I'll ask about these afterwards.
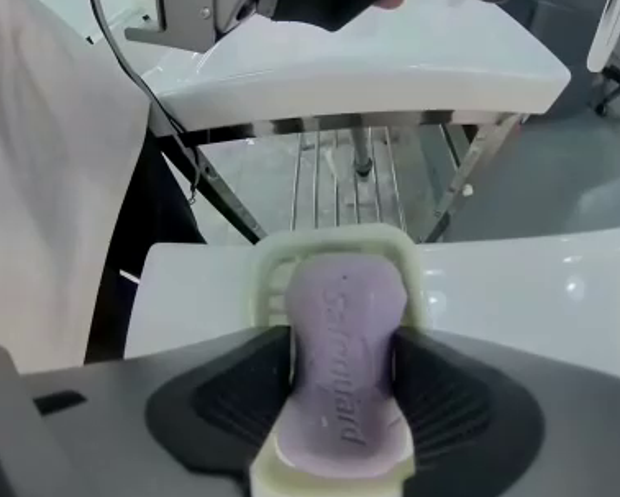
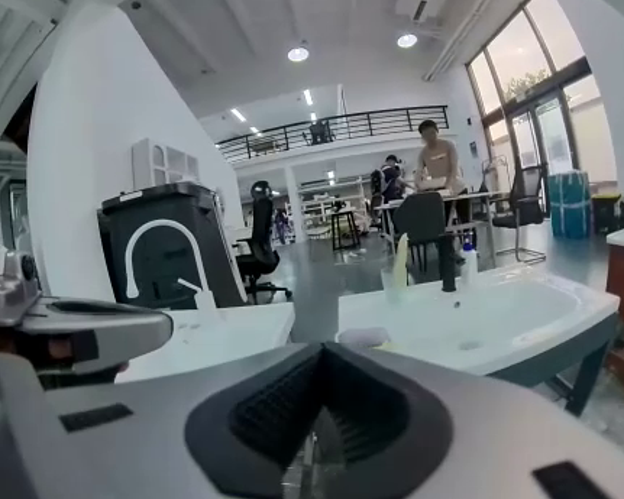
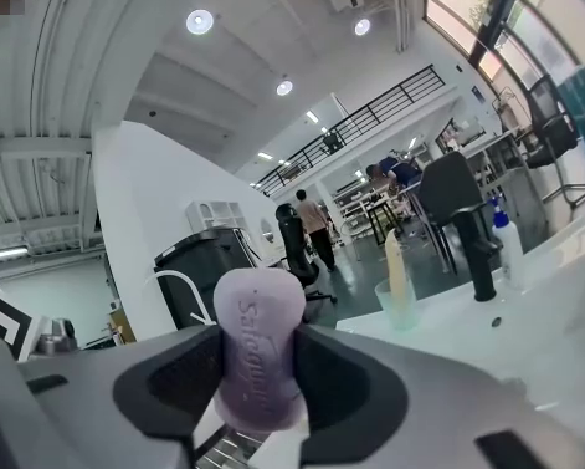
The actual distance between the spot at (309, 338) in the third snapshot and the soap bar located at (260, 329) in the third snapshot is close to 2.7 centimeters.
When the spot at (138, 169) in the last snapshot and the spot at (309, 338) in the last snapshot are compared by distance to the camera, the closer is the spot at (309, 338) in the last snapshot.
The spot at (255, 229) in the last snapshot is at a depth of 341.4 centimeters.
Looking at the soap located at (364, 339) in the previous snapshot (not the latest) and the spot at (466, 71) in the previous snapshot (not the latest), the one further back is the spot at (466, 71) in the previous snapshot (not the latest).
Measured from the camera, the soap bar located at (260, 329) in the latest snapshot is 9.3 centimeters away.
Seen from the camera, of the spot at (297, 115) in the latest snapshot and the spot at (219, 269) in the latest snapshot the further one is the spot at (297, 115) in the latest snapshot.
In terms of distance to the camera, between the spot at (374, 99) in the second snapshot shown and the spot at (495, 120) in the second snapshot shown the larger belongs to the spot at (374, 99) in the second snapshot shown.
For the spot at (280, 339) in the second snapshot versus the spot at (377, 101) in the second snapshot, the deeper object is the spot at (377, 101) in the second snapshot.
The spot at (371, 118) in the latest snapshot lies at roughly 462.6 centimeters from the camera.
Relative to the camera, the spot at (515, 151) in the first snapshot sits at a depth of 63.3 centimeters.
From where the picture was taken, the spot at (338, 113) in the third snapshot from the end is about 20.5 centimeters away.
